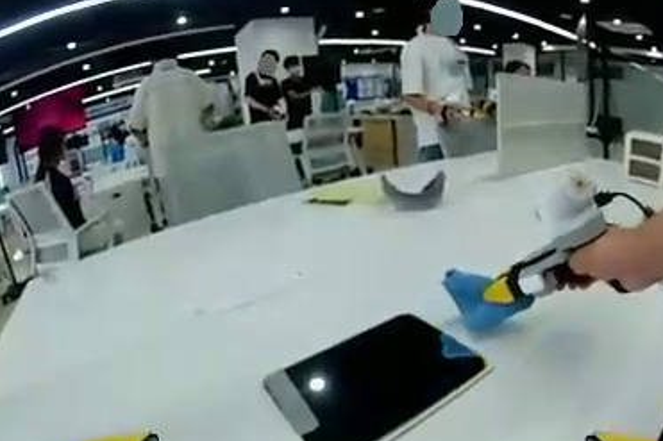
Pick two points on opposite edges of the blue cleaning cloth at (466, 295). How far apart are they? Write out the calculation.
Physical size ≈ 9.8 cm
Edge pixels: (443, 283), (508, 317)
Apparent size = √((508 - 443)² + (317 - 283)²) = 73 px
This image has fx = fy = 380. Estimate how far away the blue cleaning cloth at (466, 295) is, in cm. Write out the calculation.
Depth = focal length × physical size / apparent size = 380 × 9.8 / 73 = 51.0 cm
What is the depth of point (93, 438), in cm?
34.5
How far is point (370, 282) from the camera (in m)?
0.648
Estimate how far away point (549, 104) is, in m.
1.289
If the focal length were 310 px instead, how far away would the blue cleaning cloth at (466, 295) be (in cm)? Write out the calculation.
Depth = focal length × physical size / apparent size = 310 × 9.8 / 73 = 41.6 cm
